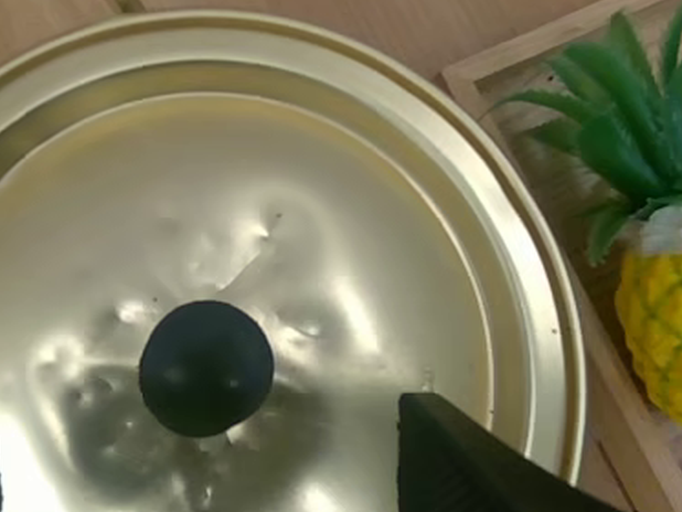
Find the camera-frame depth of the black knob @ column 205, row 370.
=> I'd say 14 centimetres.
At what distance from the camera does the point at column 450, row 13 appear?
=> Roughly 26 centimetres.
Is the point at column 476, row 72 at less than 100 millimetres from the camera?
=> no
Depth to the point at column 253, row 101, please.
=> Somewhere near 17 centimetres.
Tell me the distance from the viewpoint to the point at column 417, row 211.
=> Depth: 17 centimetres.
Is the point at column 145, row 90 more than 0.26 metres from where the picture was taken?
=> no
